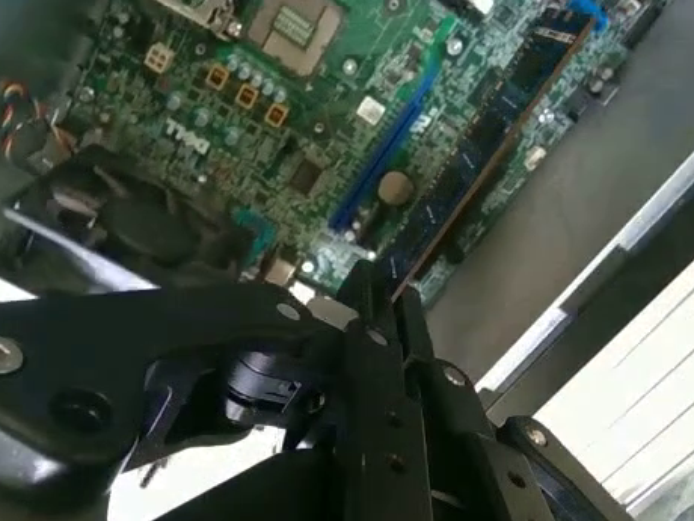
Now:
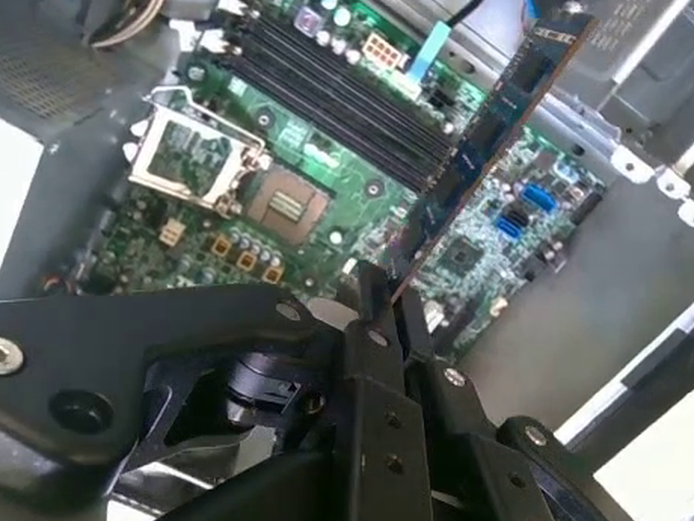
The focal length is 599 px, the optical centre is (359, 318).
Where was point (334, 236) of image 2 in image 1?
[347, 66]
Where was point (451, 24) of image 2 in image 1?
out of view
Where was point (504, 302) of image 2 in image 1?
[542, 152]
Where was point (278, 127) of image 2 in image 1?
out of view
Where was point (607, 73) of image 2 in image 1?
out of view
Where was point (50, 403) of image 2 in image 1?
on the gripper
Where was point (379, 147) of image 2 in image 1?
out of view
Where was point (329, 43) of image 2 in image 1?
out of view
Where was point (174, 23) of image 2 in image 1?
out of view
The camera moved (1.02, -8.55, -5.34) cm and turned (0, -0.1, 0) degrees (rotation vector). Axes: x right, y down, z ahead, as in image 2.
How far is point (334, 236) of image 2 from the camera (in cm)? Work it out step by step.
Same point in image 1: (347, 66)
Lens distortion: small
Without the rotation = (347, 66) rotated by (0, 0.1, 0) degrees = (348, 66)
Disparity in y = 66 - 236 = -170 px
Pixels from centre = 66 - 318 = -252 px
Depth = (focal length * move down - pixels from centre * move ahead) / disparity = (599 * (-8.55) - (-252) * (-5.34)) / (-170) = (-5121.45 - 1345.68) / (-170) = -6467.13 / (-170) = 38.0 cm
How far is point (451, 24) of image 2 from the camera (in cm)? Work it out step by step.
Same point in image 1: out of view, so can't triangulate
Depth ~ 30.9 cm
